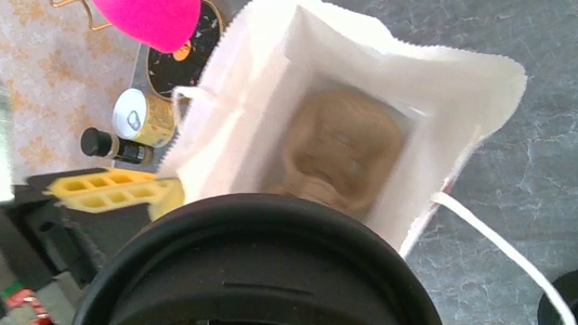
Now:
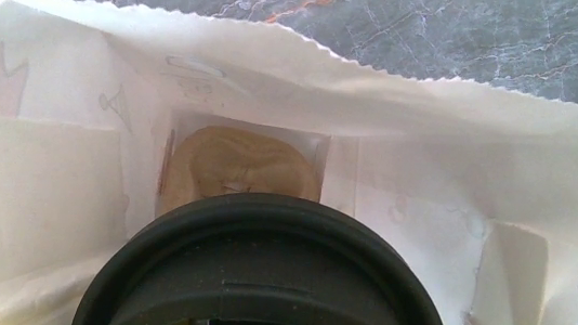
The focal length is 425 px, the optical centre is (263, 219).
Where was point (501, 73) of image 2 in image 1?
[576, 128]
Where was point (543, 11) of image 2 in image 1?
out of view
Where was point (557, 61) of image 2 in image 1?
out of view
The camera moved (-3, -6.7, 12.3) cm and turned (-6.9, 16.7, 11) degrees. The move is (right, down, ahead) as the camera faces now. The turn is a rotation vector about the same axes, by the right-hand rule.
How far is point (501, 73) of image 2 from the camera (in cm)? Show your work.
In image 1: (576, 128)
Lens distortion: small
With the camera's turn undone = (576, 128) rotated by (6.9, -16.7, -11) degrees = (399, 49)
Shift in x = 399 - 501 = -102 px
Pixels from centre = 399 - 263 = 136 px
Depth = (focal length * move right - pixels from centre * move ahead) / shift = (425 * (-3) - 136 * 12.3) / (-102) = (-1275 - 1672.8) / (-102) = -2947.8 / (-102) = 28.9 cm
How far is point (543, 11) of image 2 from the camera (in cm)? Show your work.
In image 1: out of view, so can't triangulate
Estimated depth ≈ 28.1 cm
